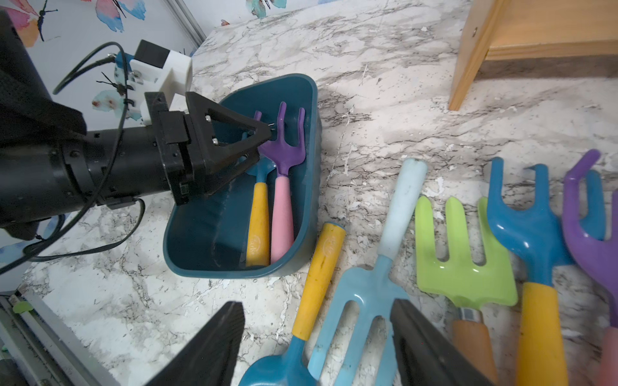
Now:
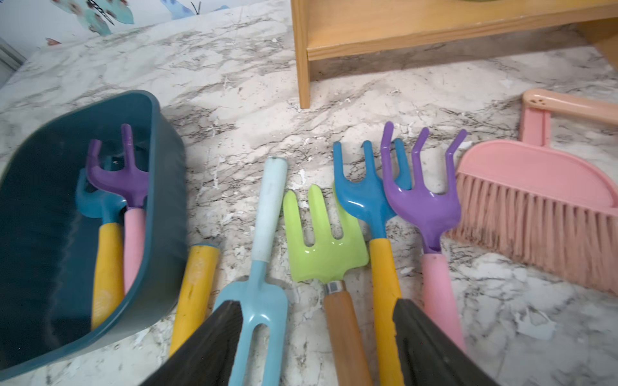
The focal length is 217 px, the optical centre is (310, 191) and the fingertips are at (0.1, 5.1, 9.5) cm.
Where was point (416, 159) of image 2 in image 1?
[616, 203]
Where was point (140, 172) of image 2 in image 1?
[287, 145]
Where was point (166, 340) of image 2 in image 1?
[291, 292]
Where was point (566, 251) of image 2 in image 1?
out of view
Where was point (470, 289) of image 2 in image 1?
out of view
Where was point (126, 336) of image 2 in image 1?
[264, 276]
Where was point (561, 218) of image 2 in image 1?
out of view
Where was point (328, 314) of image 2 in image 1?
[457, 340]
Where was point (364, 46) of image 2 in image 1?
[577, 47]
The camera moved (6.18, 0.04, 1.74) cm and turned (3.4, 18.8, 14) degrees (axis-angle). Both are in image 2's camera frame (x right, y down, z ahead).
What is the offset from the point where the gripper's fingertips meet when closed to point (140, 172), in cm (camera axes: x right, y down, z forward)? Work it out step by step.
In image 1: (287, 145)
Lens distortion: small
With the camera's turn undone = (287, 145) rotated by (-3.4, -18.8, -14) degrees = (201, 171)
Parallax in x = 201 - 140 = 61 px
Pixels from centre = 201 - 310 = -109 px
Depth = (focal length * move right - pixels from centre * move ahead) / parallax = (217 * 6.18 - (-109) * 1.74) / 61 = (1341.06 - (-189.66)) / 61 = 1530.72 / 61 = 25.1 cm
Right of the camera ~ -19.8 cm
Down from the camera ~ -2.1 cm
From the fingertips = (right, down, depth) - fingertips = (-19.8, -2.1, 25.1) - (0.1, 5.1, 9.5) = (-19.9, -7.2, 15.6) cm
Between the fingers? no
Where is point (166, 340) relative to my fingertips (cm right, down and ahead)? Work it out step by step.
In image 1: (291, 292)
Lens distortion: small
With the camera's turn undone = (291, 292) rotated by (-3.4, -18.8, -14) degrees = (244, 327)
Parallax in x = 244 - 166 = 78 px
Pixels from centre = 244 - 310 = -66 px
Depth = (focal length * move right - pixels from centre * move ahead) / parallax = (217 * 6.18 - (-66) * 1.74) / 78 = (1341.06 - (-114.84)) / 78 = 1455.9 / 78 = 18.7 cm
Right of the camera ~ -12.5 cm
Down from the camera ~ 12.0 cm
From the fingertips = (right, down, depth) - fingertips = (-12.5, 12.0, 18.7) - (0.1, 5.1, 9.5) = (-12.6, 6.9, 9.2) cm
Between the fingers? no
